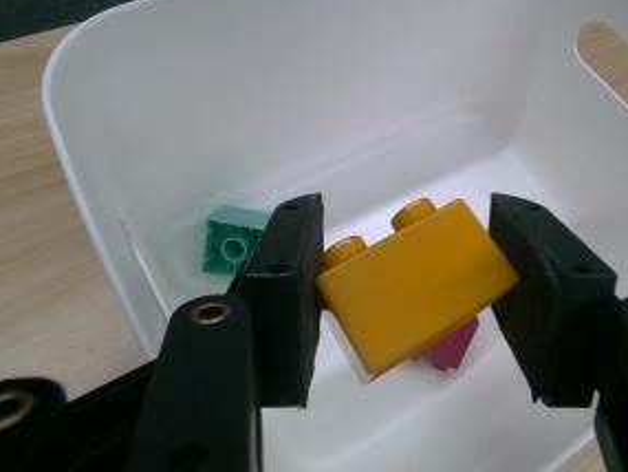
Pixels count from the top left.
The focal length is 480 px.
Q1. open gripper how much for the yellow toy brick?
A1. Looks like 0.8 inches.

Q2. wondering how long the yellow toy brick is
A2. It comes to about 1.3 inches.

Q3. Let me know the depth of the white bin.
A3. Somewhere near 10.2 inches.

